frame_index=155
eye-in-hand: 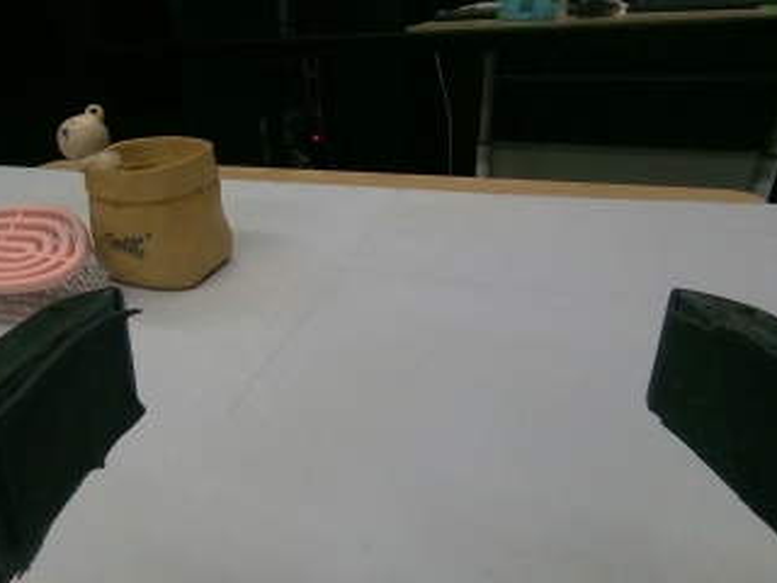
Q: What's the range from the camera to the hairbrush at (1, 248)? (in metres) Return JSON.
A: {"value_m": 0.311}
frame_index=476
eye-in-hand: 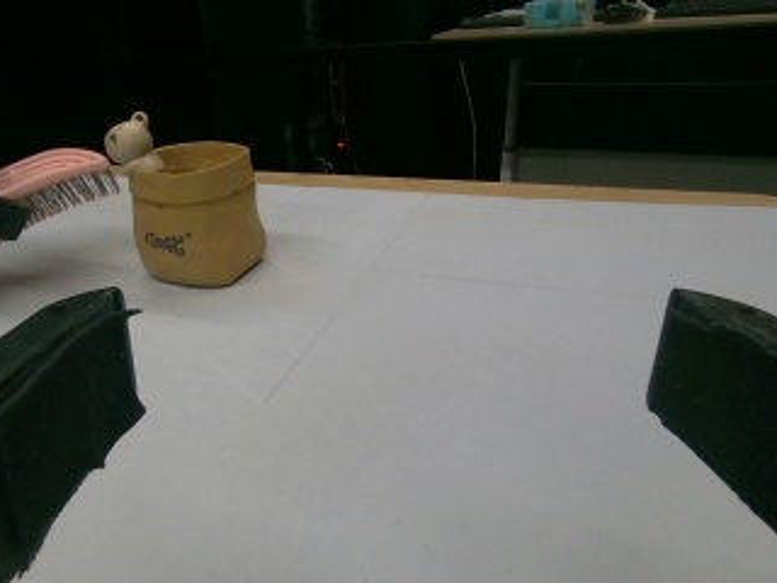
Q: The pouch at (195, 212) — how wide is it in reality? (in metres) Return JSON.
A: {"value_m": 0.076}
